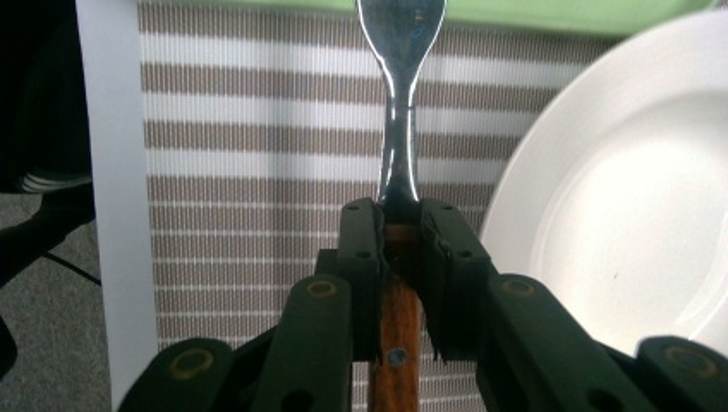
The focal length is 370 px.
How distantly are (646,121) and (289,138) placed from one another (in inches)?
6.11

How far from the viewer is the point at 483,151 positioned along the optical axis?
0.174m

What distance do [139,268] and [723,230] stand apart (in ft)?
0.936

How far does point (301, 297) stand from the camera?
6.7cm

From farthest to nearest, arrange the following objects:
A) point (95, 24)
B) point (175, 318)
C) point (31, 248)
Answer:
point (31, 248)
point (175, 318)
point (95, 24)

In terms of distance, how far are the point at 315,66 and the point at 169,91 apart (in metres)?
0.060

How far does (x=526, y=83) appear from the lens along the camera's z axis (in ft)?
0.560

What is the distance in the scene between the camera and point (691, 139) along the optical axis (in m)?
0.175

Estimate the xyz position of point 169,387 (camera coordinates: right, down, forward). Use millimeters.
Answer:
(-27, 25, 51)

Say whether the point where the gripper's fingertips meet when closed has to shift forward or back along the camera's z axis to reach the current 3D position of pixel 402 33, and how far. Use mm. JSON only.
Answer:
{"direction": "back", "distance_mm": 23}

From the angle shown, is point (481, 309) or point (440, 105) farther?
point (440, 105)

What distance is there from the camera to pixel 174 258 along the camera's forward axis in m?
0.163

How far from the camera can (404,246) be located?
96 mm

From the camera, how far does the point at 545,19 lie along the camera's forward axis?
0.162m

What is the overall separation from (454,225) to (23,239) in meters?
0.393

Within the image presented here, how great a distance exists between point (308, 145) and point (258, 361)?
0.111 meters

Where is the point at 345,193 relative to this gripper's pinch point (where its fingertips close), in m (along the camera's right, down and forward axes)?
(-0.017, -0.012, 0.056)

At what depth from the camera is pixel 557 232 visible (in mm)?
182

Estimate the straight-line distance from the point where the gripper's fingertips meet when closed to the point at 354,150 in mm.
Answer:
62

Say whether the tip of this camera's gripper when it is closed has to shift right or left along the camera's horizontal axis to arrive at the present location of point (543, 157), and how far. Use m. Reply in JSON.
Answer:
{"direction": "right", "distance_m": 0.061}

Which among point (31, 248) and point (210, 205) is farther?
point (31, 248)

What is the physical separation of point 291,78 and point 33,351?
99.3 cm

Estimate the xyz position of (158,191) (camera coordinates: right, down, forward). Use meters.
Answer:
(-0.086, -0.006, 0.157)

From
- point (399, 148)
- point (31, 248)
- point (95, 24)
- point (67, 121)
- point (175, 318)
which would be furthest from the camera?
point (31, 248)

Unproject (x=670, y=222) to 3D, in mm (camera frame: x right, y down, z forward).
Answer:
(155, 8, 187)

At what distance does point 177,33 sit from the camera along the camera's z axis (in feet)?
0.481

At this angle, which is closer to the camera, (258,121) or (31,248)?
(258,121)
